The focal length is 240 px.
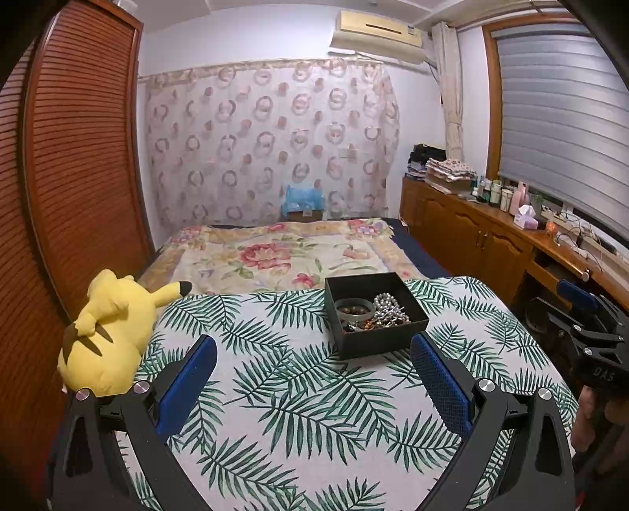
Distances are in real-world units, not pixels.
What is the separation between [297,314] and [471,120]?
224.5cm

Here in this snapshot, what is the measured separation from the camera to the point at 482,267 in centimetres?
128.8

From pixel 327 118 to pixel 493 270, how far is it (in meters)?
1.768

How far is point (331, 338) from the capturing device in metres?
0.356

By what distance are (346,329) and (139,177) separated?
7.673 feet

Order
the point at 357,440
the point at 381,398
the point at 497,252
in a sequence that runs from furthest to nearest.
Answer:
the point at 497,252, the point at 381,398, the point at 357,440

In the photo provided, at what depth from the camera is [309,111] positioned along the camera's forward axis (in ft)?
5.818

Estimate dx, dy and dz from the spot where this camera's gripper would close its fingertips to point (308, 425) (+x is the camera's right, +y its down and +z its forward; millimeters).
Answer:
(-7, 146, 105)

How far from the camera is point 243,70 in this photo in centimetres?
147.9

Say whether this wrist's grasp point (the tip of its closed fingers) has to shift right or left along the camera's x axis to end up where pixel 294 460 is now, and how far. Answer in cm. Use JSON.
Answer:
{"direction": "left", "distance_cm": 2.1}

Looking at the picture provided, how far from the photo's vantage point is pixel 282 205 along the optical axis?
213.4 cm

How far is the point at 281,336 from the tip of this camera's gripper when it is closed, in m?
0.243

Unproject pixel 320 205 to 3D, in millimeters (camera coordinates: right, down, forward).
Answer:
(58, -551, 2097)

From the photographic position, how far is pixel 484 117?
4.410 feet

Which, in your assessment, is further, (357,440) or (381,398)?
(381,398)

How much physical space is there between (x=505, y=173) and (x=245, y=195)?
7.388 ft

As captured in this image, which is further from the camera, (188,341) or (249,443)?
(188,341)

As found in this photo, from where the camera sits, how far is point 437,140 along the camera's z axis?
1956 millimetres

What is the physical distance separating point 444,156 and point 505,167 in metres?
0.612

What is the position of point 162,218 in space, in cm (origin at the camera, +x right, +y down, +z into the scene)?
(-146.8, -47.3, 198.0)

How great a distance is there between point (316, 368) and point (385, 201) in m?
2.193

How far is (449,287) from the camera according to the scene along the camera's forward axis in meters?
0.462

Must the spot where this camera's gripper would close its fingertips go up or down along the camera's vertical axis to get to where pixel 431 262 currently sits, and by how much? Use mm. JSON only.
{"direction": "up", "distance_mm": 62}

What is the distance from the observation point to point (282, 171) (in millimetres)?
2013

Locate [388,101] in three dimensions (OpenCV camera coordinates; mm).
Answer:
(683, -1534, 1769)

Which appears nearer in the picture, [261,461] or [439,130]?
[261,461]

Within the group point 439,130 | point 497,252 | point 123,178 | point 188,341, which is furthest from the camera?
point 439,130
